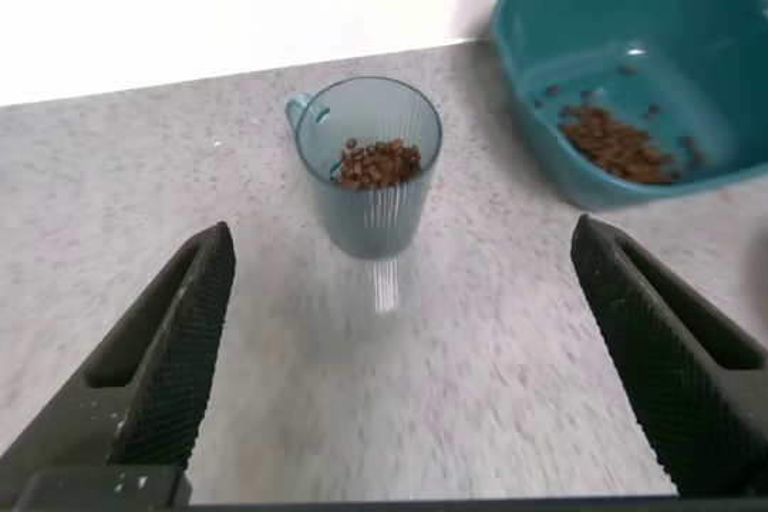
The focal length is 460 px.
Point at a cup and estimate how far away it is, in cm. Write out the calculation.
Pixel: (370, 108)
Edge pixels: (351, 78), (404, 248)
Apparent size = √((404 − 351)² + (248 − 78)²) = 178 px
Real size ≈ 12.2 cm
Distance from the camera = focal length × real size / apparent size = 460 × 12.2 / 178 = 31.5 cm
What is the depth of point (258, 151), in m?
0.398
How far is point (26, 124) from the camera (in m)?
0.421
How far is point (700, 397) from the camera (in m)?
0.075
